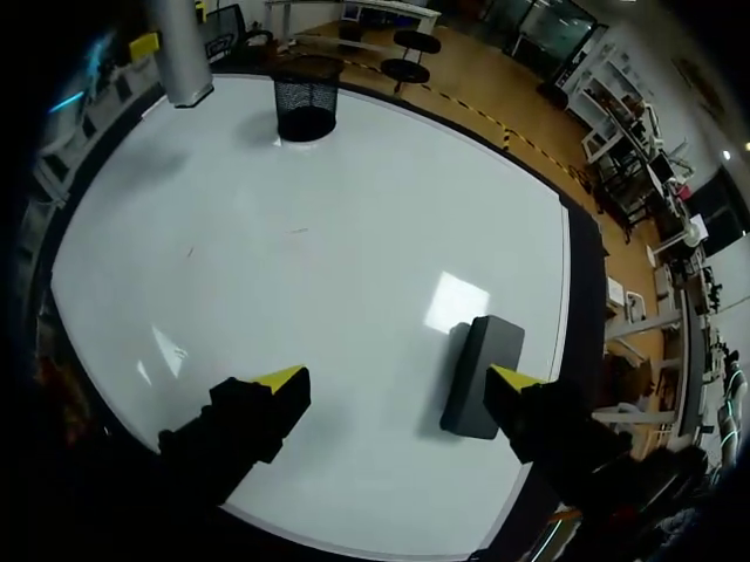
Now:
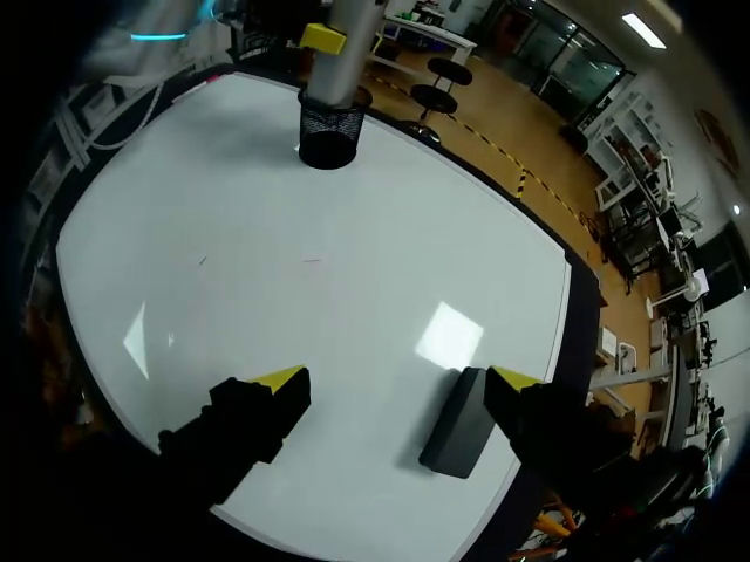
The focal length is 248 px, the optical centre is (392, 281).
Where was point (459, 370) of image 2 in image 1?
[469, 323]
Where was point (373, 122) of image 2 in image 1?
[348, 94]
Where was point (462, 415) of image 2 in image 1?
[479, 370]
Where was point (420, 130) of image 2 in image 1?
[396, 98]
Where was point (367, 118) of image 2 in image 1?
[341, 91]
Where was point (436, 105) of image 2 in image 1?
[408, 77]
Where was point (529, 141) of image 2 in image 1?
[508, 101]
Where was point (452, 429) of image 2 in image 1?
[471, 386]
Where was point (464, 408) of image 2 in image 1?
[480, 362]
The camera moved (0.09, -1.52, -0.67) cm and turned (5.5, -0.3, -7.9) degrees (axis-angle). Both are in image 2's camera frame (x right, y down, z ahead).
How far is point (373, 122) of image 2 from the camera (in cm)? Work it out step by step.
Same point in image 1: (348, 94)
Lens distortion: too large to triangulate
Estimated depth ≈ 35.6 cm
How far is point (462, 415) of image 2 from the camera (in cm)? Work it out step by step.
Same point in image 1: (479, 370)
Lens distortion: too large to triangulate
Estimated depth ≈ 19.2 cm
